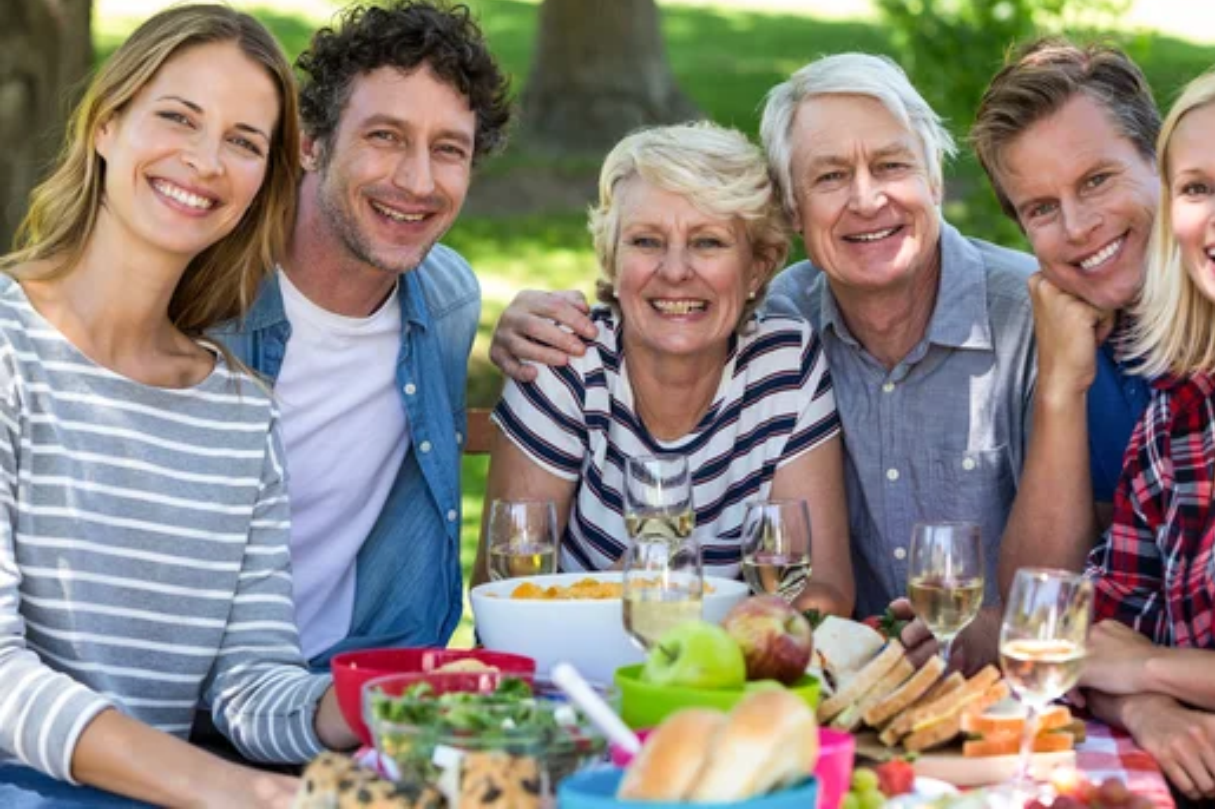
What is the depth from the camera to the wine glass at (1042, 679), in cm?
287.5
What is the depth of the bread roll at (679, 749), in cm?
240.5
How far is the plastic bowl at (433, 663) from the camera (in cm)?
310.9
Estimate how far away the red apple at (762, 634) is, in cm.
286.7
